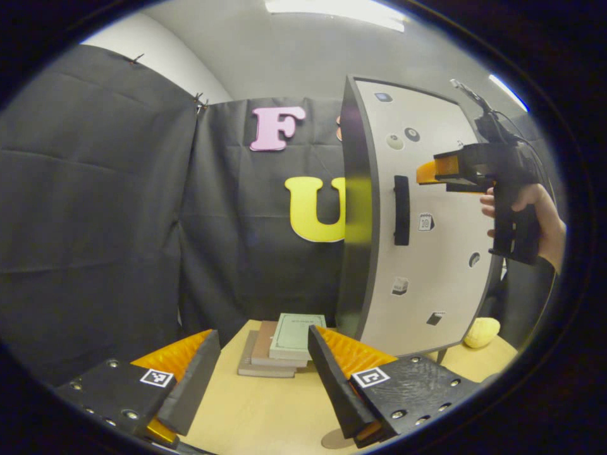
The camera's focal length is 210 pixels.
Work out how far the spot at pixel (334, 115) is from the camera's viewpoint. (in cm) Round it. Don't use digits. eighty-seven centimetres
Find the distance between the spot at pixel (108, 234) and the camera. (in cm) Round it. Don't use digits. fifty-one centimetres
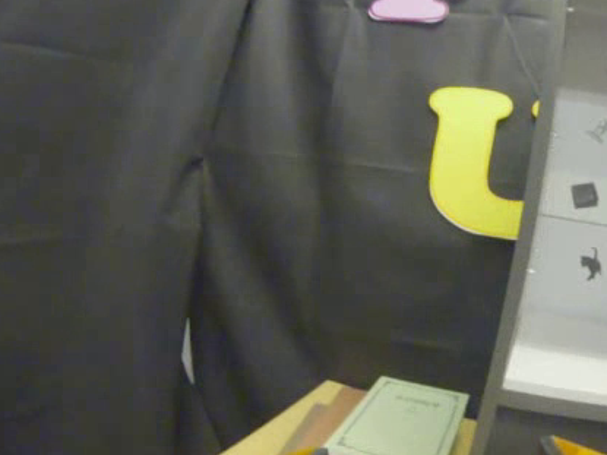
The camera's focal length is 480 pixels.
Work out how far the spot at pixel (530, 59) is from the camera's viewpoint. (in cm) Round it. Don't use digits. eighty-one centimetres
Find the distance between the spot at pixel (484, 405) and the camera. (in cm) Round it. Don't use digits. forty-three centimetres
